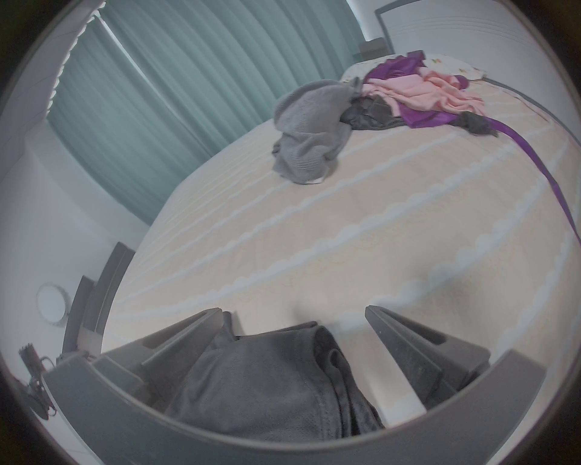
1. So is the point at (315, 173) further from the camera than 14 in, would you say?
nope
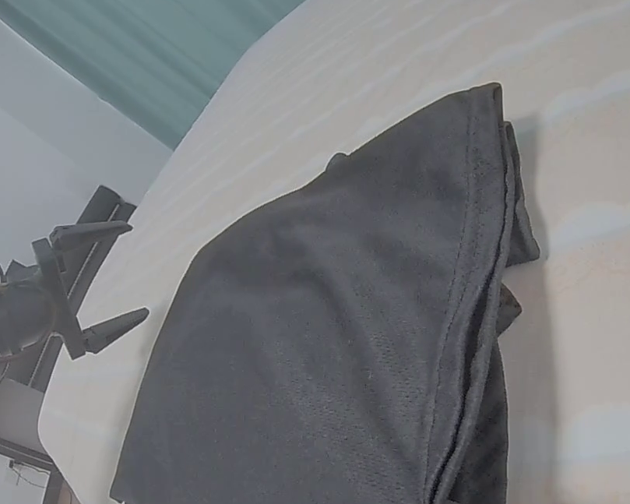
2. So is the point at (168, 123) further from the camera than 50 in, would you say?
yep
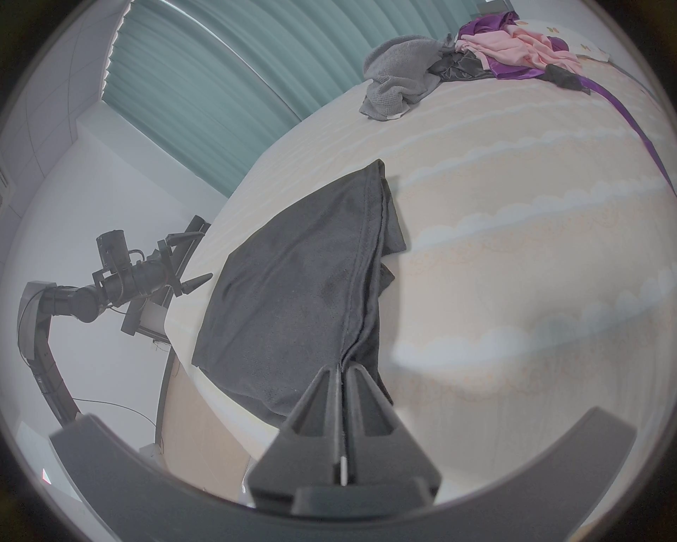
3. So is the point at (395, 299) further from the camera than 8 in, would you say?
nope
